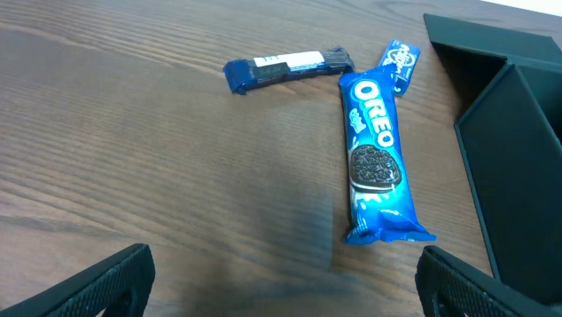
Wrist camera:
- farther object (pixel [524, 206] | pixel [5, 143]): Pixel [5, 143]
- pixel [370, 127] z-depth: 0.23 metres
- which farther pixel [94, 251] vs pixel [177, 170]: Pixel [177, 170]
